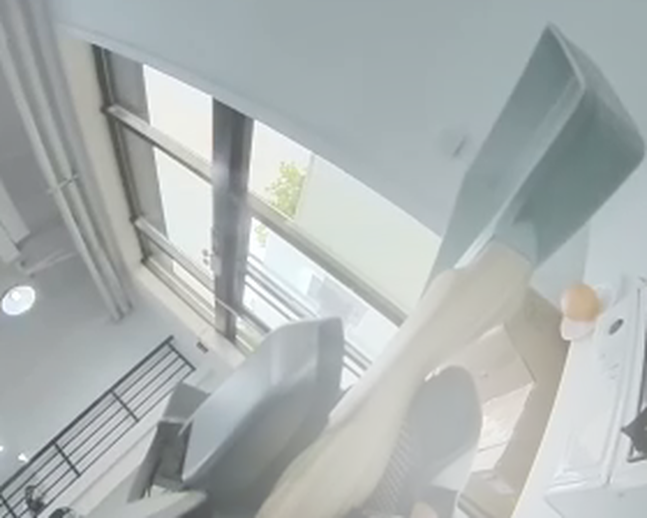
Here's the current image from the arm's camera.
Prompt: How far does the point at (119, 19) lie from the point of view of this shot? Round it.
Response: About 1.9 meters from the camera.

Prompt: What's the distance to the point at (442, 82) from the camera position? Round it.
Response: About 1.2 meters from the camera.

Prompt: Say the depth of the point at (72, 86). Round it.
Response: I'd say 2.8 meters.

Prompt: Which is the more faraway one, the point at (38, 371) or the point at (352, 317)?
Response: The point at (38, 371), I'd say.

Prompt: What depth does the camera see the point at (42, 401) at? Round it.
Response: It's roughly 4.2 meters from the lens.

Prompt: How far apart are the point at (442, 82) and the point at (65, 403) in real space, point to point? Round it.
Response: Approximately 6.2 meters.

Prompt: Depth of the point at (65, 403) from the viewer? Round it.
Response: The camera is 4.3 meters from the point at (65, 403).

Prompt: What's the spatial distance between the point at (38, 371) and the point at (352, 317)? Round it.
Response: 5.5 meters or so.

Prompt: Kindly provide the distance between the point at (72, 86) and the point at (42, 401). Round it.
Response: I get 4.7 meters.

